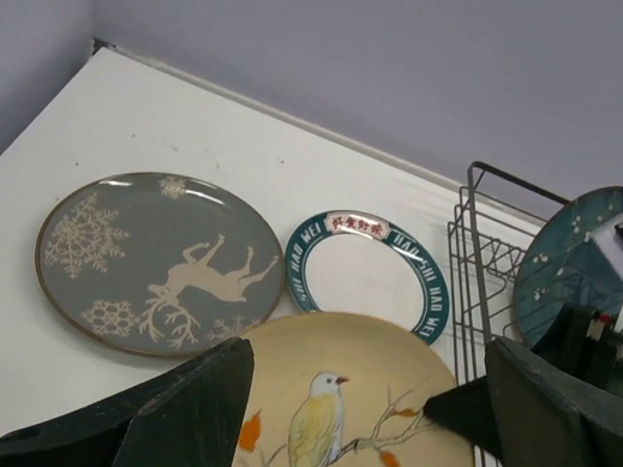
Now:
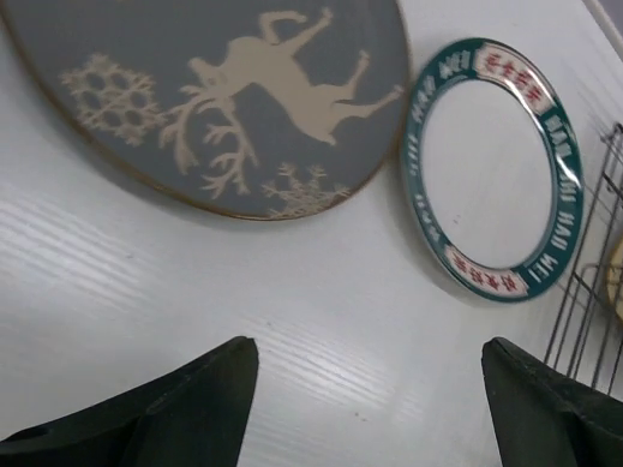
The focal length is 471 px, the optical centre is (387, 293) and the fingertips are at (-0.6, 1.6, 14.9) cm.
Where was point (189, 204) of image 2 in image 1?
[161, 357]
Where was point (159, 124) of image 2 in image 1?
[137, 323]
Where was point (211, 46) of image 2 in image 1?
[158, 275]
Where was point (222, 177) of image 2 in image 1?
[180, 338]
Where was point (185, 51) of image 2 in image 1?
[144, 283]
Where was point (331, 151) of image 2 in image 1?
[245, 304]
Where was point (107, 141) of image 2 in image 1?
[110, 338]
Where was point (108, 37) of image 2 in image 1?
[102, 290]
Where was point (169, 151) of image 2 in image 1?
[146, 334]
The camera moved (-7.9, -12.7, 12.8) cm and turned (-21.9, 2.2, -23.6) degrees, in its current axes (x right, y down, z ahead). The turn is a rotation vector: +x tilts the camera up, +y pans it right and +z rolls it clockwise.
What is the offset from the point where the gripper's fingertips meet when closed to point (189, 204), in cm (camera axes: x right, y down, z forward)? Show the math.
In image 1: (161, 357)
Lens distortion: small
Corrected for the turn = (161, 357) rotated by (21.9, -2.2, 23.6) degrees = (155, 69)
Parallax in y = 69 - 204 = -135 px
Pixels from centre = 69 - 293 = -224 px
Depth = (focal length * move down - pixels from centre * move ahead) / parallax = (471 * (-12.7) - (-224) * 12.8) / (-135) = (-5981.7 - (-2867.2)) / (-135) = -3114.5 / (-135) = 23.1 cm
Right of the camera = (x - centre x) * depth / focal length = (189 - 387) * 23.1 / 471 = -9.7 cm
Down from the camera = (y - centre y) * depth / focal length = (204 - 293) * 23.1 / 471 = -4.4 cm
Offset = (right, down, depth) - fingertips = (-9.7, -4.4, 23.1) - (-0.6, 1.6, 14.9) = (-9.1, -6.0, 8.2) cm
Would closing now pinch that exact spot? no
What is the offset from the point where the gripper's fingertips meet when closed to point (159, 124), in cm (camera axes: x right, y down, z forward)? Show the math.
In image 1: (137, 323)
Lens distortion: small
Corrected for the turn = (137, 323) rotated by (21.9, -2.2, 23.6) degrees = (138, 18)
Parallax in y = 18 - 124 = -106 px
Pixels from centre = 18 - 293 = -275 px
Depth = (focal length * move down - pixels from centre * move ahead) / parallax = (471 * (-12.7) - (-275) * 12.8) / (-106) = (-5981.7 - (-3520)) / (-106) = -2461.7 / (-106) = 23.2 cm
Right of the camera: about -11.4 cm
Down from the camera: about -8.4 cm
Offset = (right, down, depth) - fingertips = (-11.4, -8.4, 23.2) - (-0.6, 1.6, 14.9) = (-10.8, -10.0, 8.3) cm
Would closing now pinch that exact spot? no
